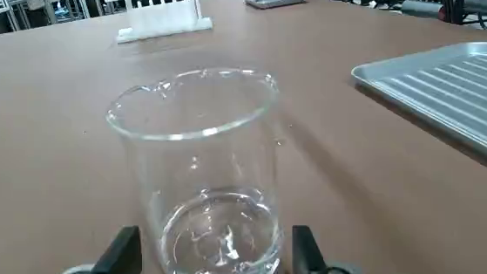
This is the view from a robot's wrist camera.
1. How far to the side of the end effector does the ribbed metal tray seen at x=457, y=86 lie?
Looks like 233 mm right.
2. Looking at this photo, what's the depth of the ribbed metal tray?
I'd estimate 341 mm.
3. how far up or down should you move the gripper, in its own frame, to line up on the ribbed metal tray?
A correction of 61 mm up.
